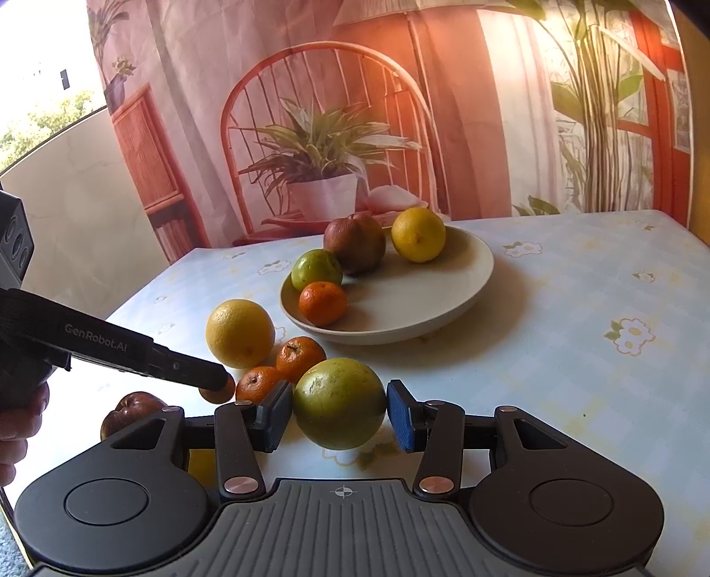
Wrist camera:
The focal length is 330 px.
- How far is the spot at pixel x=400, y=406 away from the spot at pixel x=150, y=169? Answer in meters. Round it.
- 0.82 m
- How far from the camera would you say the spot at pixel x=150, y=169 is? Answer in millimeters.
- 659 mm
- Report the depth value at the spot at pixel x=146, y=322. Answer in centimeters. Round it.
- 41 cm
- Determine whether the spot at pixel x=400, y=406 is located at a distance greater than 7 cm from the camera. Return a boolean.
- True
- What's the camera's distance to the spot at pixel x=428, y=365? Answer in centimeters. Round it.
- 22 cm
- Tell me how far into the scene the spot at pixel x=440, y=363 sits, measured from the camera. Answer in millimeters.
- 216 mm
